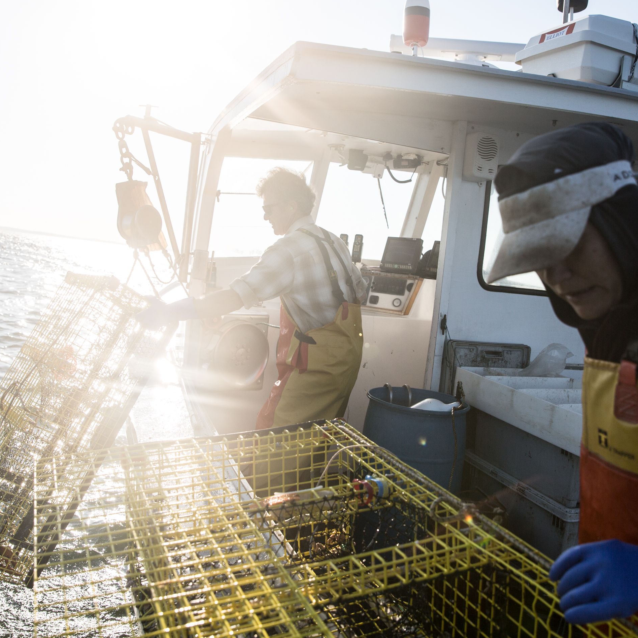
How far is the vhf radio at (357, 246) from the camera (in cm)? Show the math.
Edges: (359, 234), (355, 263)
Real span ~ 32.7 cm
Span in the image = sqrt((359 - 355)**2 + (263 - 234)**2) = 29 px
Focal length ~ 550 px
Depth = focal length * real span / span in the image = 550 * 32.7 / 29 = 620.2 cm
